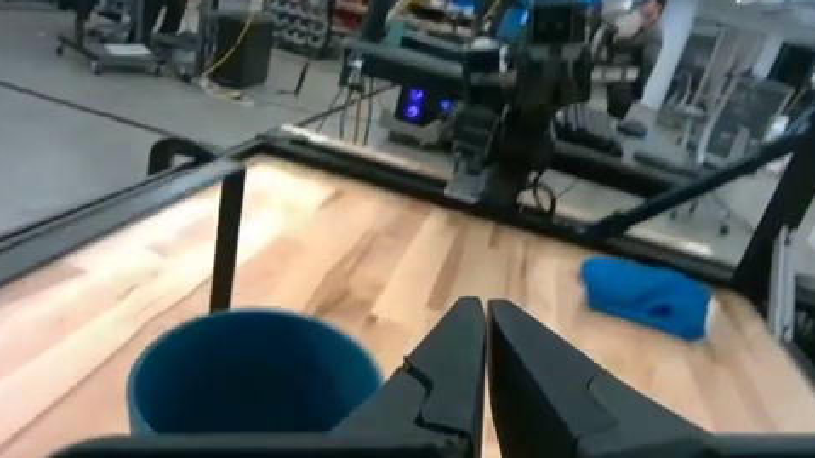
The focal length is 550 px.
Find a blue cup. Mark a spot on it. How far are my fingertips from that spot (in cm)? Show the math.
Where the fingertips would meet: pixel (486, 322), depth ≈ 11.0 cm
Blue cup: pixel (252, 370), depth ≈ 22.1 cm
Ahead = object depth - fingertip depth = 22.1 - 11.0 = 11.1 cm
Right of the fingertips ≈ -8.4 cm
Down from the fingertips ≈ 3.9 cm
Distance = √(ahead² + right² + down²) = √(11.1² + (-8.4)² + 3.9²) = 14.5 cm
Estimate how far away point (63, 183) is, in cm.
226.1
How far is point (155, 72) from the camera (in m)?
3.999
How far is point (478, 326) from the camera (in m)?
0.090
